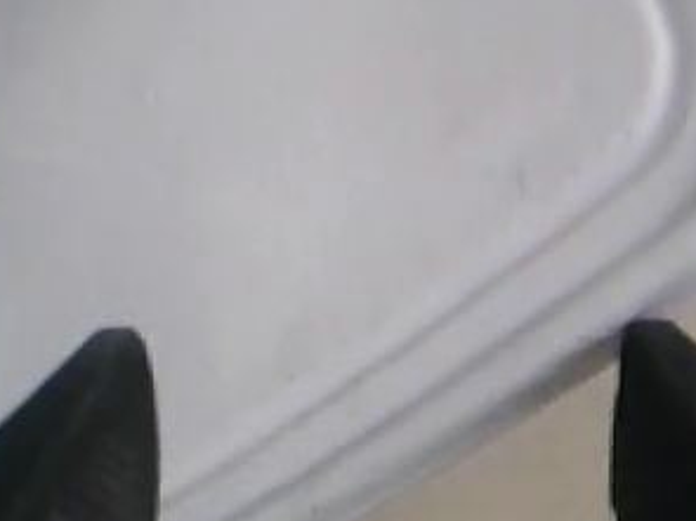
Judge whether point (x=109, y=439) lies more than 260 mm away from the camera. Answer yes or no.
No
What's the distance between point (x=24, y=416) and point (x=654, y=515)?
approx 54 mm
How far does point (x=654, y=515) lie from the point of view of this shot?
Roughly 104 mm from the viewpoint.
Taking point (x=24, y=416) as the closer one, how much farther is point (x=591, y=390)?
The gap is 93 mm.
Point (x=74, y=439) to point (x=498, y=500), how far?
About 124 mm.
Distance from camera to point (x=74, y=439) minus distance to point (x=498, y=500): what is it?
Roughly -111 mm.
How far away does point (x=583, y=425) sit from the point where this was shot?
196 mm or so.
